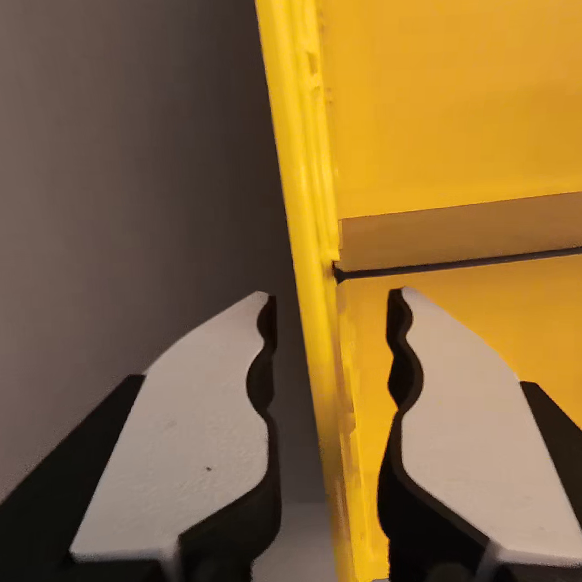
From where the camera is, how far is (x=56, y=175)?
192 mm

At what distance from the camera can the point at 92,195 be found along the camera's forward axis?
0.633 ft

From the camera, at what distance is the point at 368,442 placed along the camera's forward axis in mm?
213

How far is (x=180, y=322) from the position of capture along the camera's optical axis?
208 mm

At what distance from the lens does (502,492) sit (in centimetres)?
6.5

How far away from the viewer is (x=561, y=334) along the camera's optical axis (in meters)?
0.197

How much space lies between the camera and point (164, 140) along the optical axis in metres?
0.185

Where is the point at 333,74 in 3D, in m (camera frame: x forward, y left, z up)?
(0.173, -0.017, 0.078)

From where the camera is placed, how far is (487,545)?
0.190 feet

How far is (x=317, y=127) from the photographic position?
0.123 meters
